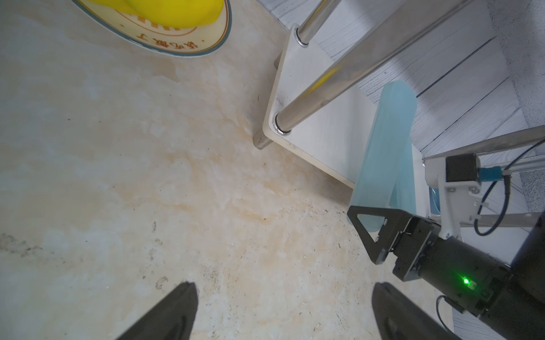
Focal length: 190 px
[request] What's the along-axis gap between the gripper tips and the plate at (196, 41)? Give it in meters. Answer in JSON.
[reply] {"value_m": 0.245}
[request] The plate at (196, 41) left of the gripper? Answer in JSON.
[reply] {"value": true}
